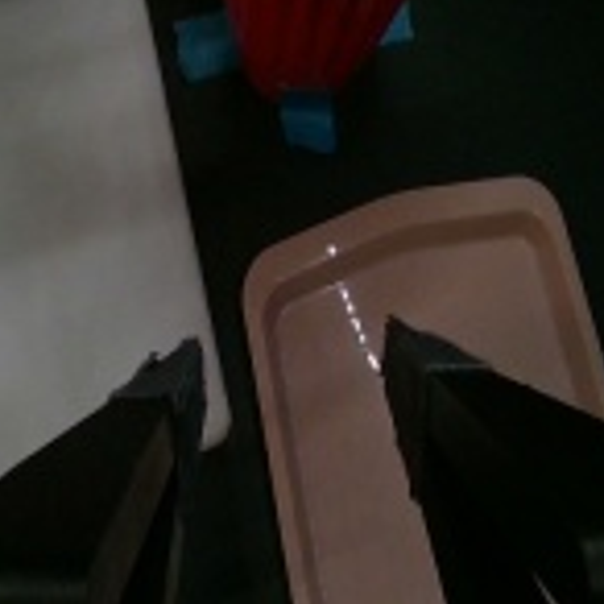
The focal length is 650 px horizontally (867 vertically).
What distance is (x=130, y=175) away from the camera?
0.274 m

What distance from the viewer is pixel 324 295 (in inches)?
10.75

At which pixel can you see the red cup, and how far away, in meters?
(304, 18), 0.222 meters

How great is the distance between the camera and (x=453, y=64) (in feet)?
0.984

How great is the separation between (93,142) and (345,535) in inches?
6.36

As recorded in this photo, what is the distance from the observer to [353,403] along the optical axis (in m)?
0.265

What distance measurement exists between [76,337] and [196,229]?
2.33 inches

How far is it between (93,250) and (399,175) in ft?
0.437

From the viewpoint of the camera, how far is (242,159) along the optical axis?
281 millimetres

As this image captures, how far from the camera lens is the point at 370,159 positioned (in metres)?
0.286

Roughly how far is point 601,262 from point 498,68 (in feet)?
0.261

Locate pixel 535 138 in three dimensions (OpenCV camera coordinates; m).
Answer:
(0.105, -0.055, 0.296)

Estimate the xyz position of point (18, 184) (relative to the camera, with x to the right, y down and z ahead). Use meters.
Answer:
(-0.120, -0.038, 0.268)

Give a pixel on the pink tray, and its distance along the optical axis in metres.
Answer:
(370, 486), 0.259 metres

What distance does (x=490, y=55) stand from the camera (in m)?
0.303

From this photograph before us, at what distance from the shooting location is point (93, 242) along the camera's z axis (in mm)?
266
